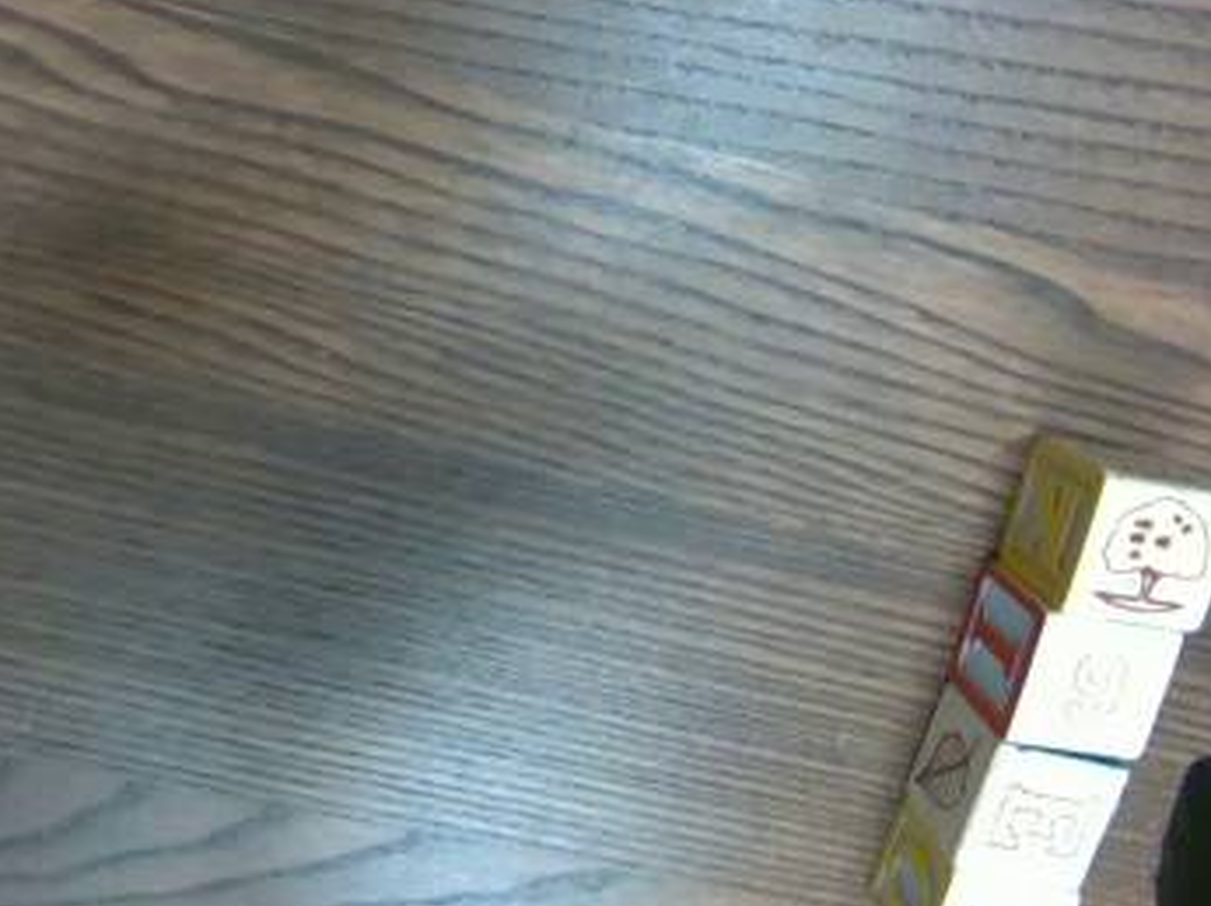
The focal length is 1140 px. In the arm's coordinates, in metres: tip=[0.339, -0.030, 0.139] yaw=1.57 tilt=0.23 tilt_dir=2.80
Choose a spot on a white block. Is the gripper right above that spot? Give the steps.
White block: at (1062, 676)
Spot straight below the gripper: (492, 414)
Error right in the image ≈ 0.114 m
Error up in the image ≈ -0.048 m
Image right, in the arm's axes = (cos(yaw), sin(yaw)) = (cos(1.57), sin(1.57)) = (0.001, 1.000)
Image up, in the arm's axes = (-sin(yaw), cos(yaw)) = (-1.000, 0.001)
Move = error right × image right + error up × image up = 0.114 × (0.001, 1.000) + (-0.048) × (-1.000, 0.001) = (0.048, 0.114) m
New position = tip + move = (0.339, -0.030) + (0.048, 0.114) = (0.387, 0.084) m
Distance to move = √(0.048² + 0.114²) = 0.124 m
Lined up (within 0.02 m)? 0.124 ≥ 0.02, so no
